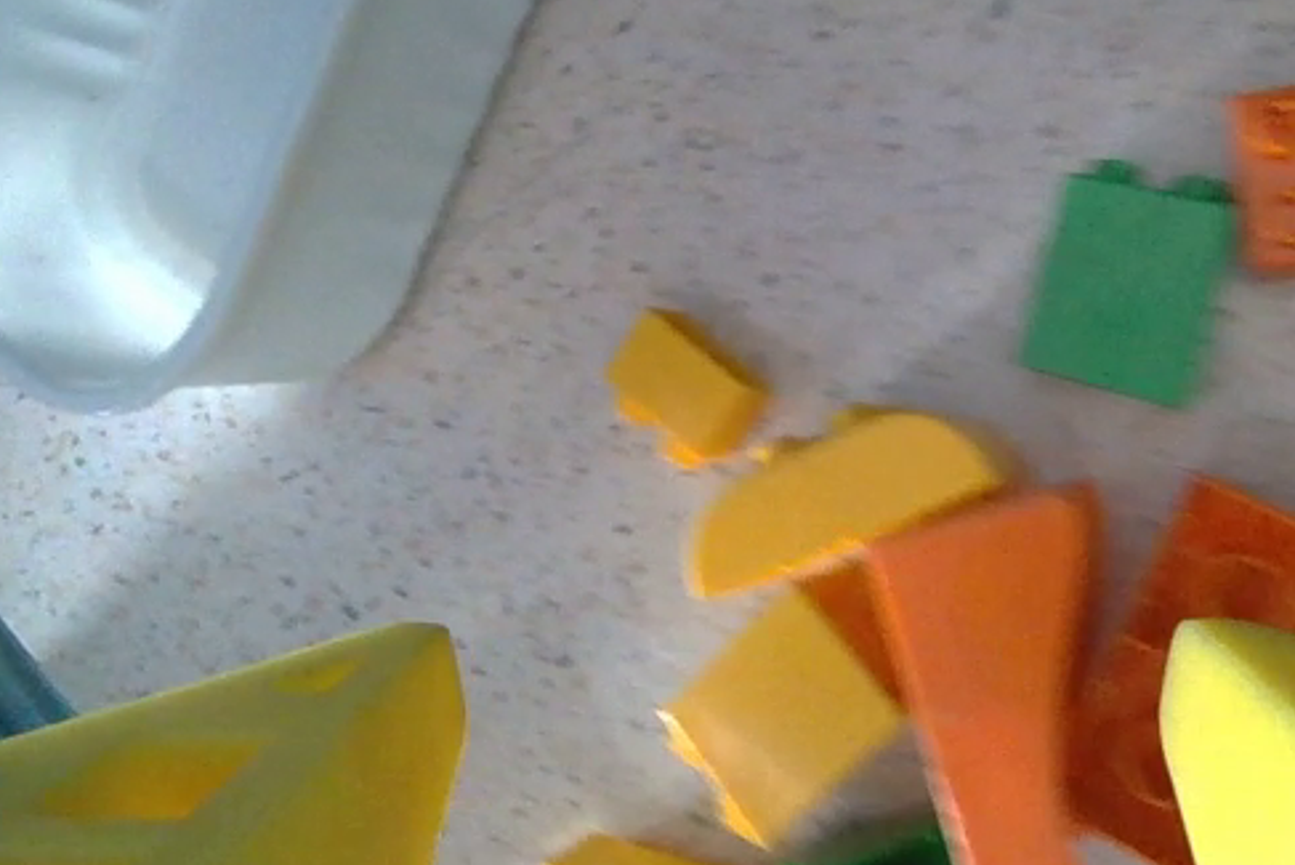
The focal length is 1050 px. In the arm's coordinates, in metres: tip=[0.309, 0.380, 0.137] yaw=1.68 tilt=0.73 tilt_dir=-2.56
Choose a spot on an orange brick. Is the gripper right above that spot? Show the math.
Orange brick: at (990, 690)
Going straight down, the gripper lands at: (1013, 576)
Error right in the picture ≈ -0.005 m
Error up in the picture ≈ -0.019 m
Picture right, in the arm's axes = (cos(yaw), sin(yaw)) = (cos(1.68), sin(1.68)) = (-0.109, 0.994)
Picture up, in the arm's axes = (-sin(yaw), cos(yaw)) = (-0.994, -0.109)
Move = error right × picture right + error up × picture up = -0.005 × (-0.109, 0.994) + (-0.019) × (-0.994, -0.109) = (0.019, -0.003) m
Target = tip + move = (0.309, 0.380) + (0.019, -0.003) = (0.328, 0.377) m
Length of the move = √(0.019² + (-0.003)²) = 0.019 m
Lined up (within 0.02 m)? 0.019 < 0.02, so yes
